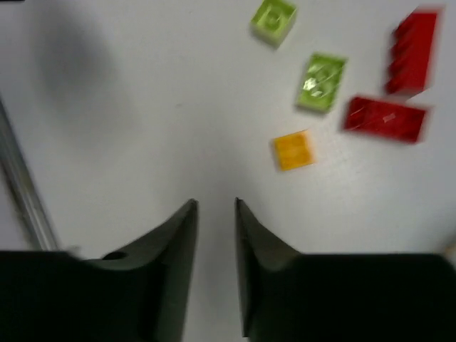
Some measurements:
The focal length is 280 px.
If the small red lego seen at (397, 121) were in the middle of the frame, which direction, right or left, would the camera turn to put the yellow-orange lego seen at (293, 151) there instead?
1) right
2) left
2)
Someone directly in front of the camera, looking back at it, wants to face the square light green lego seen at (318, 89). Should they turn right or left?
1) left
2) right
1)
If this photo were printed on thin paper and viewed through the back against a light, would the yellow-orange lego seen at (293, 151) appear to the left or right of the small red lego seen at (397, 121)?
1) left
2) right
2)
